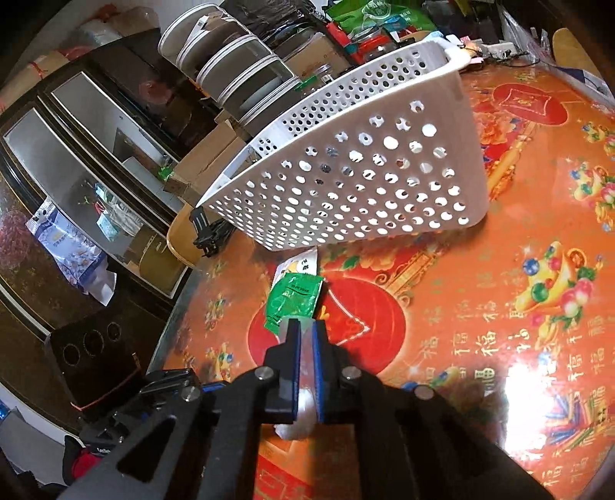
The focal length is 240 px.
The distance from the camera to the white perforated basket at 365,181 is 0.140 m.
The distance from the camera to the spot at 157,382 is 0.167 m.
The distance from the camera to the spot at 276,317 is 0.221 m.
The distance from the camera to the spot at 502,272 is 0.119 m.
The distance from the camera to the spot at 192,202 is 0.564 m.
